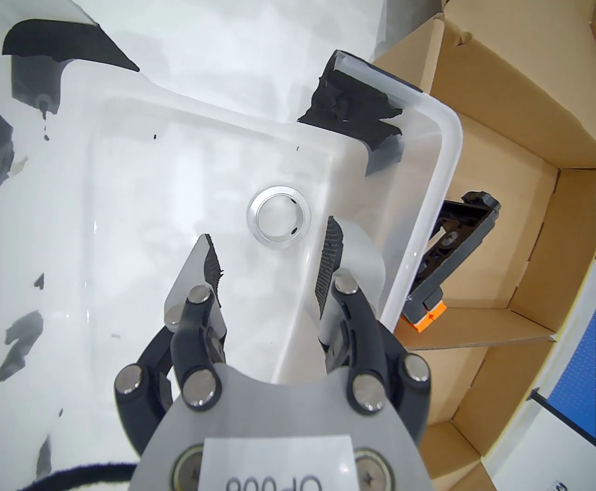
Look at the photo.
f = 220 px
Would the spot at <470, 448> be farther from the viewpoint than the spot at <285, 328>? yes
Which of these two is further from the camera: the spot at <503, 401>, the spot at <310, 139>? spot at <503, 401>
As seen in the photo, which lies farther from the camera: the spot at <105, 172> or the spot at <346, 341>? spot at <105, 172>
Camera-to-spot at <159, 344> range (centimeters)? 7.8
